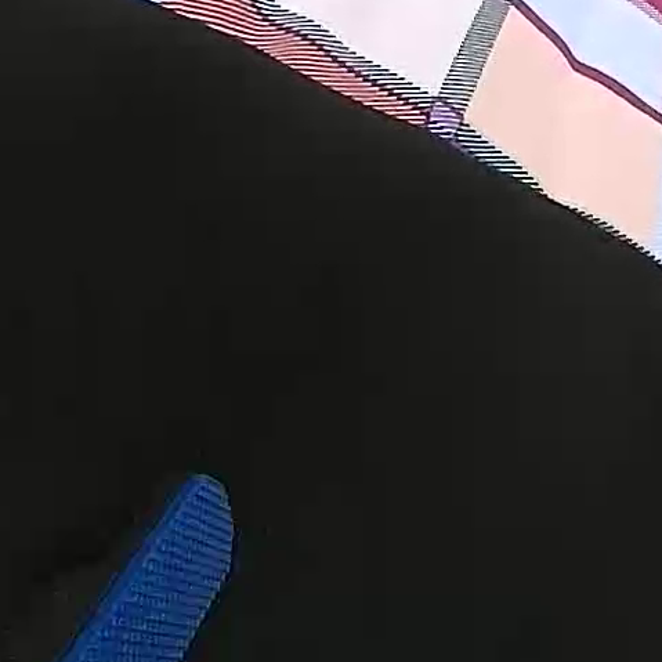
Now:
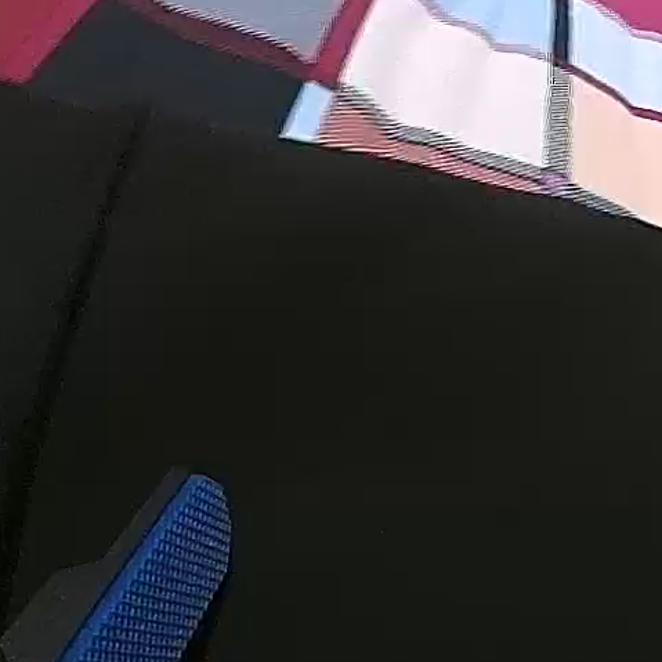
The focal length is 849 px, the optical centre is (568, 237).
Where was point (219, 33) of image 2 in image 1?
out of view
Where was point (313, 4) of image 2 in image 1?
out of view
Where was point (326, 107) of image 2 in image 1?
out of view
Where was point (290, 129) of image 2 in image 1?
out of view
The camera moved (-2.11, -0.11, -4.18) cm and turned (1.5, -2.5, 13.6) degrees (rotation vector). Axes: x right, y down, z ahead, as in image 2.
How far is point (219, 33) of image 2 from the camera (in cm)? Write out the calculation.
Same point in image 1: out of view, so can't triangulate
Depth ≈ 20.1 cm
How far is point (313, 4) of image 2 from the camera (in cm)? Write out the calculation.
Same point in image 1: out of view, so can't triangulate
Depth ≈ 23.0 cm
